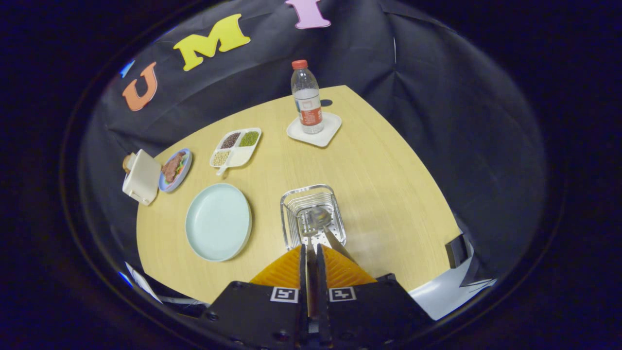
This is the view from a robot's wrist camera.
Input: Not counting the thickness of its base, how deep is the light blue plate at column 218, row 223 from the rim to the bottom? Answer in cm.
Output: About 2.4 centimeters
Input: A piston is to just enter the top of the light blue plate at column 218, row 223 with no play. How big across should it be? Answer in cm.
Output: About 19.1 centimeters
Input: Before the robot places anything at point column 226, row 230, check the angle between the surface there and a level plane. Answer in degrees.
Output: About 1 deg
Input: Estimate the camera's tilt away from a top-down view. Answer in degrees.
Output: About 33 deg
